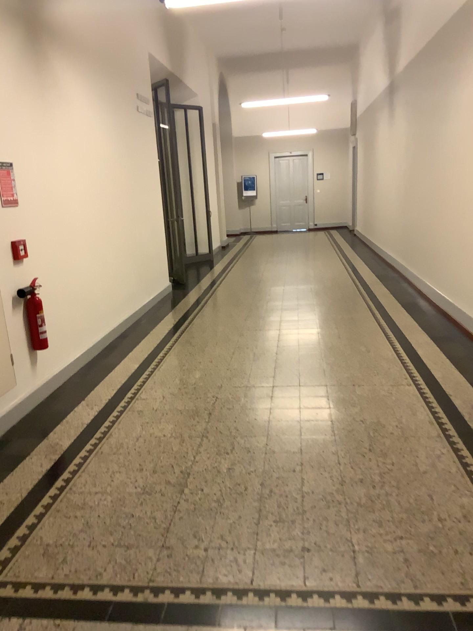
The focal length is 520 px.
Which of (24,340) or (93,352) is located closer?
(24,340)

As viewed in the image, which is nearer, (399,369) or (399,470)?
(399,470)

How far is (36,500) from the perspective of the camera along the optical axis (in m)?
2.60

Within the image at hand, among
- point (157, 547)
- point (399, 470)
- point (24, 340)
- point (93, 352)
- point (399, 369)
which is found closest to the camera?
point (157, 547)

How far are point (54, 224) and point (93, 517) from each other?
8.66ft

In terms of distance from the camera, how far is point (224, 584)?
78.4 inches

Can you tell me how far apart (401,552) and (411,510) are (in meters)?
0.29

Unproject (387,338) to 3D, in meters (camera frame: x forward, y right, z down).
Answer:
(4.82, 1.40, 0.27)

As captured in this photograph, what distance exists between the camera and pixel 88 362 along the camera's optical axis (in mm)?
4723

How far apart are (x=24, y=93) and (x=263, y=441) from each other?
3.03 metres

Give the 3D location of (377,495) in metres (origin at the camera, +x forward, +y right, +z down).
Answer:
(2.49, 0.67, 0.89)

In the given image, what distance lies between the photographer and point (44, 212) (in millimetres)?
4148

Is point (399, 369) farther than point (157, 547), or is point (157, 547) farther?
point (399, 369)

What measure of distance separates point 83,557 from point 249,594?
2.37 feet

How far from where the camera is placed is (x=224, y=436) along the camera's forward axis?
10.4 feet

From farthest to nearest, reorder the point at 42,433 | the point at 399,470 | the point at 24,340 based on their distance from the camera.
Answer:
the point at 24,340 → the point at 42,433 → the point at 399,470

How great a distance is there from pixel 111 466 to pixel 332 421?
1.37 metres

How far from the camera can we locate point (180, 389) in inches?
155

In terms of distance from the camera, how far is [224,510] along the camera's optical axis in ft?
8.00

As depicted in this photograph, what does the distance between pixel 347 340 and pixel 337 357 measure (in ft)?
1.51

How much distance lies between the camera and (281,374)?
13.5ft

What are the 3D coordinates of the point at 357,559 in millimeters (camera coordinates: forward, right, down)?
(2086, 487, 1002)

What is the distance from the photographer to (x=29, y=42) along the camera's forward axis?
4.03m
